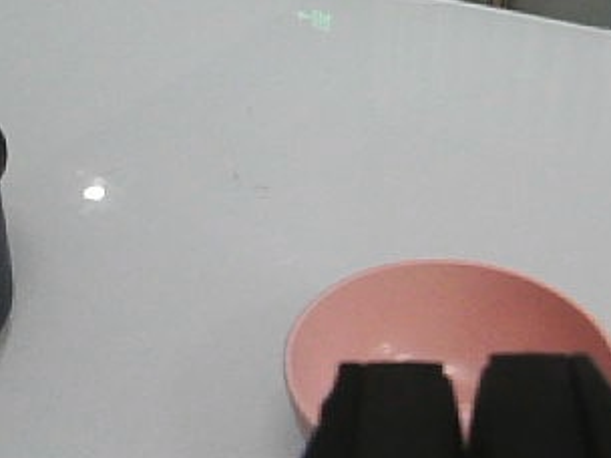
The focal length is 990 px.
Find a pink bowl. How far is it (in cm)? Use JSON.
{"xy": [451, 312], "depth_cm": 44.6}
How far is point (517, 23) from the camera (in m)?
0.897
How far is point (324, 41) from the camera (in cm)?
82.4
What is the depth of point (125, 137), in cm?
65.1
